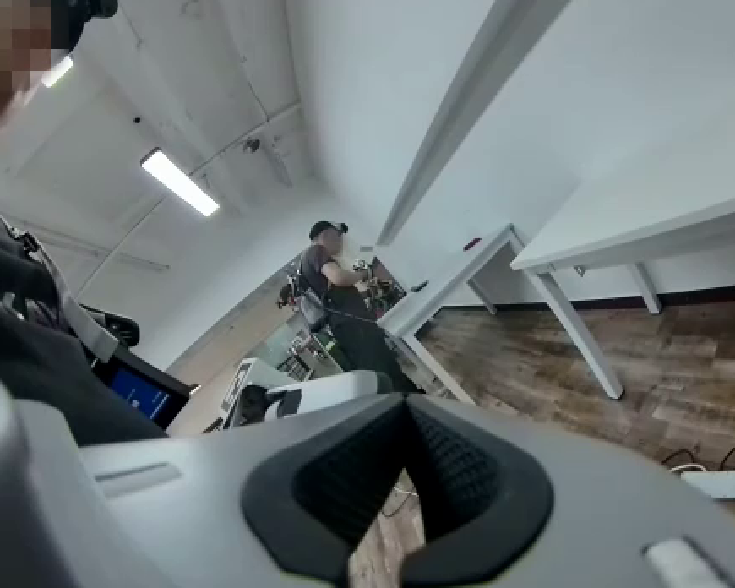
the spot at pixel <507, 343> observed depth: 172 centimeters
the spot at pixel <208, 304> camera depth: 379 centimeters
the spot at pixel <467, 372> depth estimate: 187 centimeters
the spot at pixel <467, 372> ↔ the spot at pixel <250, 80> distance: 311 centimeters
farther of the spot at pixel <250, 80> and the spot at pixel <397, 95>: The spot at pixel <250, 80>
